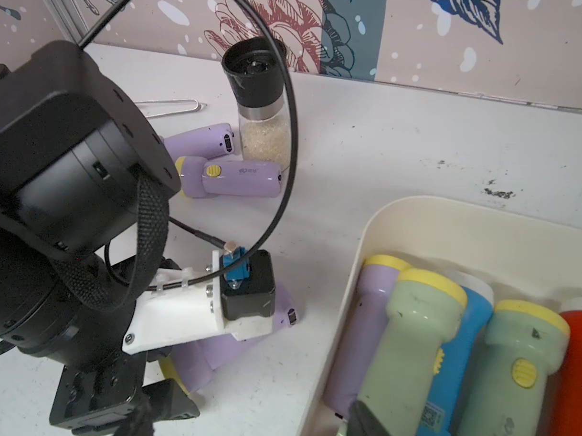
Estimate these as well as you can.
delta to the black-capped grinder jar at 257,105 (gripper frame):
right: 0.5 centimetres; up: 5.2 centimetres; forward: 27.8 centimetres
gap fingertips the cream-white tray at 538,243:
26.1 centimetres
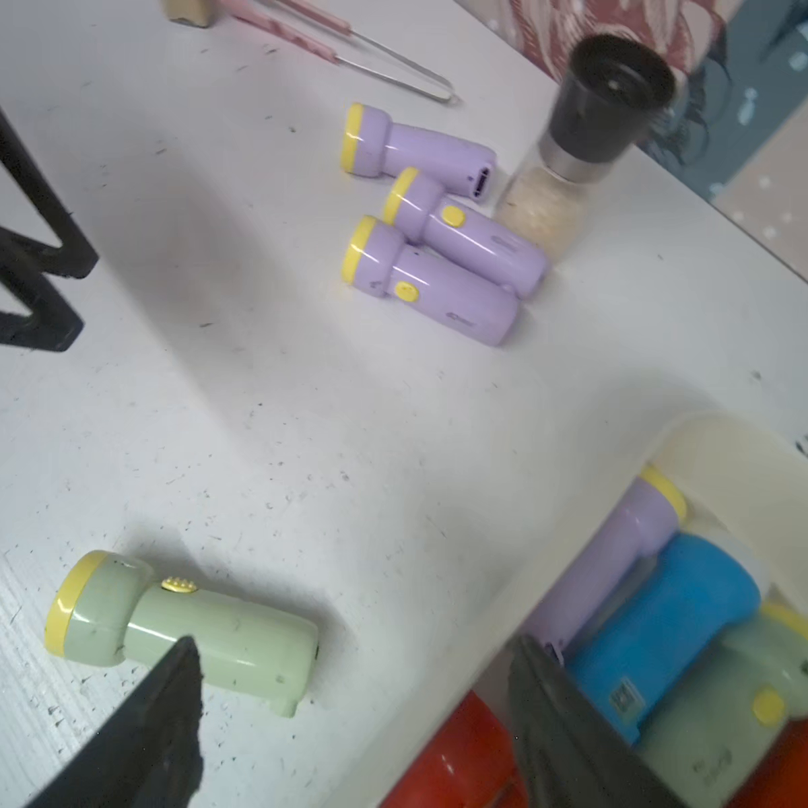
gap fingertips the cream storage box at 765,456:
26.2 centimetres
